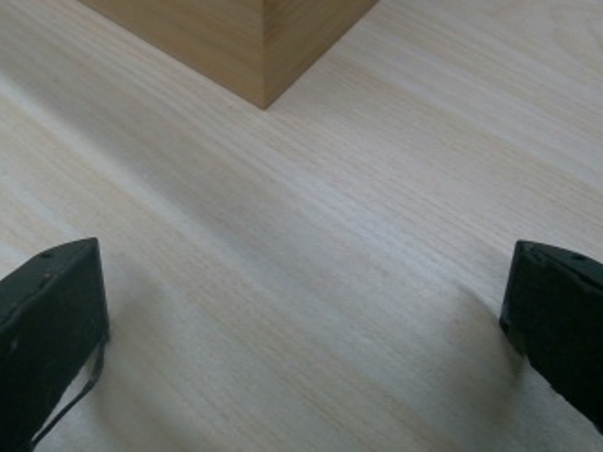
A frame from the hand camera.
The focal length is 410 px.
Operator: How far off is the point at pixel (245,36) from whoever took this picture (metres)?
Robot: 0.105 m.
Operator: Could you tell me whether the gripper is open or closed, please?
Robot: It is open.
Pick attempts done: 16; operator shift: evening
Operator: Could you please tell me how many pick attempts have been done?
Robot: 16 pick attempts have been done.
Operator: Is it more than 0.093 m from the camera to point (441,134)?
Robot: Yes.
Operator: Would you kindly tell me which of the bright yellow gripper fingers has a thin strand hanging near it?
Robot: The fingers are actually black or very dark rather than yellow, and the thin strand is by the left one.
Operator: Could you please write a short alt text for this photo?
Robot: The corner of a brown wooden-looking object rests on a pale wood-grain surface, with gripper fingers at either side.
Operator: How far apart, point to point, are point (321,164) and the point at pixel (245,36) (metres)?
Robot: 0.039 m.
